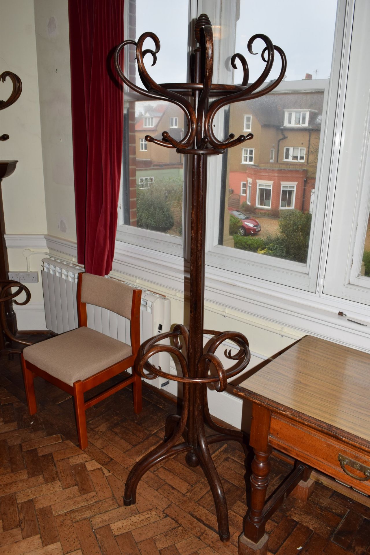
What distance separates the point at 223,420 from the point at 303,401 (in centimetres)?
114

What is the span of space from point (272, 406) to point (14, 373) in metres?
2.18

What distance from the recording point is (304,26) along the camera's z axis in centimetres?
179

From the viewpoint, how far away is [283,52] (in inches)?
59.5

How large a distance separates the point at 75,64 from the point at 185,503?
2.49 m

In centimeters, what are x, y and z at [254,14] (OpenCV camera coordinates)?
(32, -119, 195)

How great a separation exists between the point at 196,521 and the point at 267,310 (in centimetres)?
99

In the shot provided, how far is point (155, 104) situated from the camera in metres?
2.51

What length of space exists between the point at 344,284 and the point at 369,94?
759 millimetres

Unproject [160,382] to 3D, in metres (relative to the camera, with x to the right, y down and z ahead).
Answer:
(-0.15, 0.63, 2.56)

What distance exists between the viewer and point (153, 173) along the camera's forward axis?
2.61 m

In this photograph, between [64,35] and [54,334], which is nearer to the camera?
[64,35]

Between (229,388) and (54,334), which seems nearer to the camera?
(229,388)

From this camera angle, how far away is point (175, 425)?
2256 mm

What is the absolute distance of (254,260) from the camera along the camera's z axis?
219 cm

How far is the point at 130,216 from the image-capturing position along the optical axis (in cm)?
285

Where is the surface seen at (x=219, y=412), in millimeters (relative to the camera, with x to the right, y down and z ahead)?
(199, 778, 2475)

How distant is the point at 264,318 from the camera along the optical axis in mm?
2145

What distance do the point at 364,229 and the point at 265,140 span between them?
2.04 ft

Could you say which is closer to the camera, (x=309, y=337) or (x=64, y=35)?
(x=309, y=337)

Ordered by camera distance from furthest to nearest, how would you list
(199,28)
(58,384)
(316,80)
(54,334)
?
(54,334) > (58,384) > (316,80) > (199,28)

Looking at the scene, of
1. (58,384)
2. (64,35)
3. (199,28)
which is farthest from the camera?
(64,35)

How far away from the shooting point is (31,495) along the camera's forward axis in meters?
1.98
